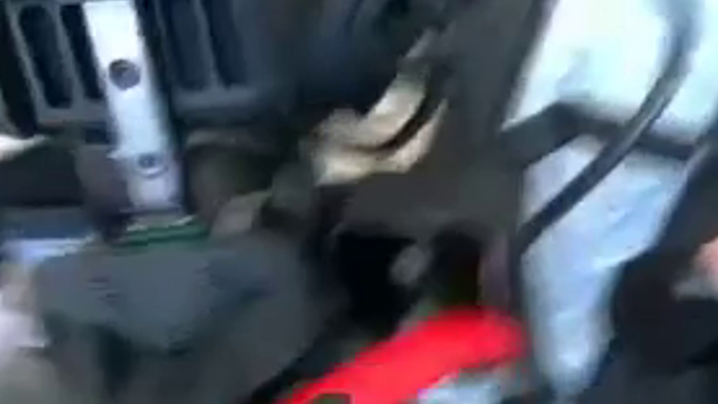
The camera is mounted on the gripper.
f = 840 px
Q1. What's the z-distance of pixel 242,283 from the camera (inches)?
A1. around 7 inches

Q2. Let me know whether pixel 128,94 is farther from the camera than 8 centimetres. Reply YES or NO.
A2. YES

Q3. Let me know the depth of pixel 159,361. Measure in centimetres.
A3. around 18 centimetres

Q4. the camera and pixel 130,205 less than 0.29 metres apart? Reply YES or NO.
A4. YES

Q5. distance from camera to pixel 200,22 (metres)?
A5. around 0.18 metres

